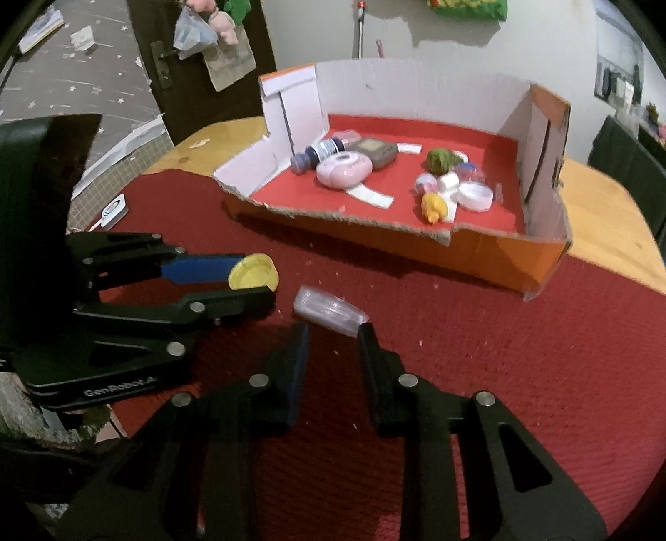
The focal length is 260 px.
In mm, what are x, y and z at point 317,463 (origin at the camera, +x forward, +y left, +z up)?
(101, 7, -99)

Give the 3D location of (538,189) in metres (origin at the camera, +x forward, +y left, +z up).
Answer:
(0.163, -0.180, 0.066)

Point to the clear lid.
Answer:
[329, 310]

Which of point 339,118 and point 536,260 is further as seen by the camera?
point 339,118

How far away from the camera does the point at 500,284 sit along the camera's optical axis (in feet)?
0.472

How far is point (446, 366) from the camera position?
12.3 centimetres

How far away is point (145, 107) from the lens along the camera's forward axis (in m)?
0.703

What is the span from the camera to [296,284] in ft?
0.577

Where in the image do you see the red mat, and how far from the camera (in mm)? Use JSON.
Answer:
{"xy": [520, 375], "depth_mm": 108}

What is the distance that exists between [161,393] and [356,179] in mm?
234

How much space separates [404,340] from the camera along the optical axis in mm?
138

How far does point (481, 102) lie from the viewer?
0.210 meters

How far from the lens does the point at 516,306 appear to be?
135mm

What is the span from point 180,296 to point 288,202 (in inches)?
5.06

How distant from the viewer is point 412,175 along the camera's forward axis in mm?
240

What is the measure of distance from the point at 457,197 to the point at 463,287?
0.090 meters

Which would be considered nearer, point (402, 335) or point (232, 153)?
point (402, 335)

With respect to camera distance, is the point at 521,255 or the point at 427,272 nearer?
the point at 521,255

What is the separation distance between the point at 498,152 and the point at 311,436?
333mm
